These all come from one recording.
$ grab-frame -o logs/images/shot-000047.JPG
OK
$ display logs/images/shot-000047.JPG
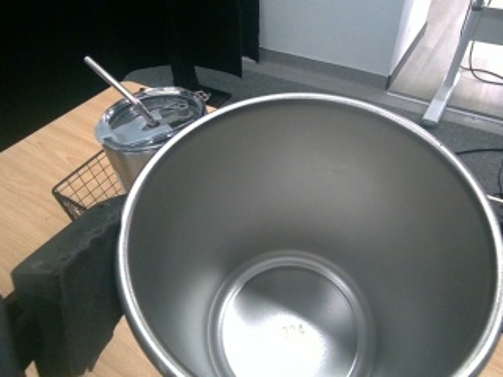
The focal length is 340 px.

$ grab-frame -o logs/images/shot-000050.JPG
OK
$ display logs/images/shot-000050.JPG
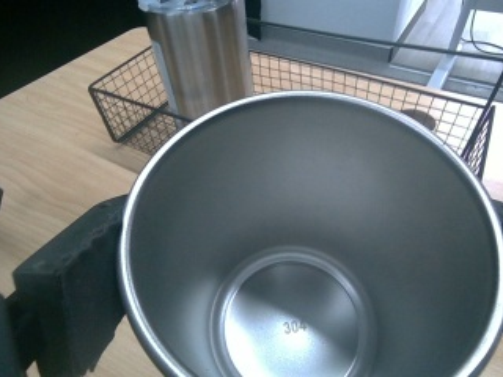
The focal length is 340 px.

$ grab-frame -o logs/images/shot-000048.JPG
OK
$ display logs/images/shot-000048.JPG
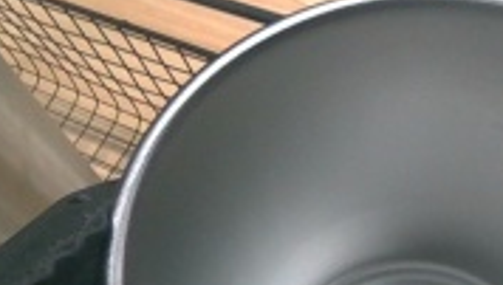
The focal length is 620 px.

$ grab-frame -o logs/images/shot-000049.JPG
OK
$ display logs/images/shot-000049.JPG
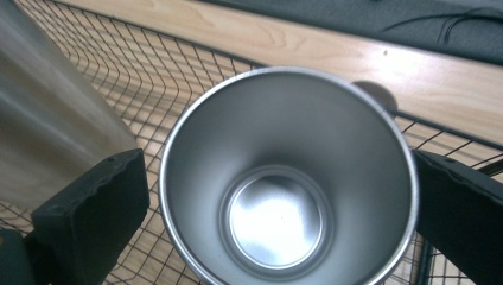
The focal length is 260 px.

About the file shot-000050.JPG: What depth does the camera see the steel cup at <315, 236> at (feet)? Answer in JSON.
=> {"result_ft": 0.4}
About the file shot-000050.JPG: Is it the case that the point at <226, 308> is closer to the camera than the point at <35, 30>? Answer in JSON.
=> {"result": true}
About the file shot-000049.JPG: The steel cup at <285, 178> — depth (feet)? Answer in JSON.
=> {"result_ft": 0.4}
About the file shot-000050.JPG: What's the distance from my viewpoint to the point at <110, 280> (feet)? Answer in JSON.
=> {"result_ft": 0.2}
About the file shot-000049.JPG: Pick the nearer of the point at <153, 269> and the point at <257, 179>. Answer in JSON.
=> {"result": "point at <257, 179>"}
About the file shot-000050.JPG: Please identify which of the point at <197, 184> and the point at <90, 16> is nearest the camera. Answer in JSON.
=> {"result": "point at <197, 184>"}
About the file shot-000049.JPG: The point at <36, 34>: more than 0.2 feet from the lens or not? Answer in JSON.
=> {"result": true}
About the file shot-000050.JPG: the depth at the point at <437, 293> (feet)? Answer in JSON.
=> {"result_ft": 0.3}
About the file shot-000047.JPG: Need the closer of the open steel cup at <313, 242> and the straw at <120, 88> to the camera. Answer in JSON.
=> {"result": "open steel cup"}
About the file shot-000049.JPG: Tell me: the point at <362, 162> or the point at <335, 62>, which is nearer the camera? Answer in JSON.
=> {"result": "point at <362, 162>"}
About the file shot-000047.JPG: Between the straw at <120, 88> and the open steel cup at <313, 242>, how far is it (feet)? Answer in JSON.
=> {"result_ft": 0.7}
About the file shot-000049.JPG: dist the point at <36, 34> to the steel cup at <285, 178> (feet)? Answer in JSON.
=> {"result_ft": 0.4}
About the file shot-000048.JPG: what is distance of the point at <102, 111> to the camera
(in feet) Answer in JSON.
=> {"result_ft": 1.0}
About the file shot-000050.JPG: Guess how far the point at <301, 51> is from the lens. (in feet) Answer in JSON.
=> {"result_ft": 6.1}
